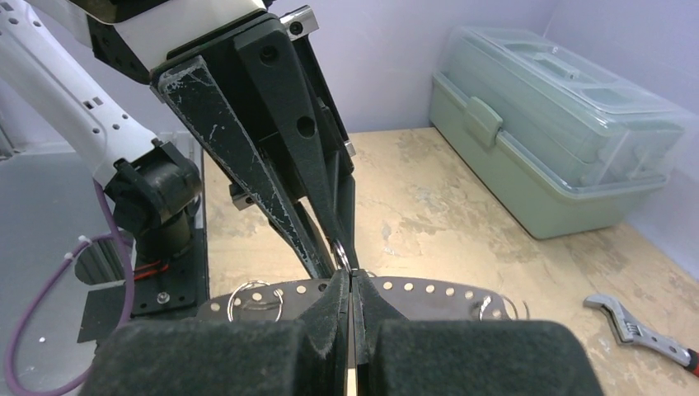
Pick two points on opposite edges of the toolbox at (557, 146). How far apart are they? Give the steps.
Actual size ≈ 42.6 cm
Opposite edges: (434, 84), (648, 193)
Size in the image = √((648 − 434)² + (193 − 84)²) = 240 px
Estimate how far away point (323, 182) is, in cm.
16.0
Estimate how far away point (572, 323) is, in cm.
46.5
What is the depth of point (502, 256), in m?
0.541
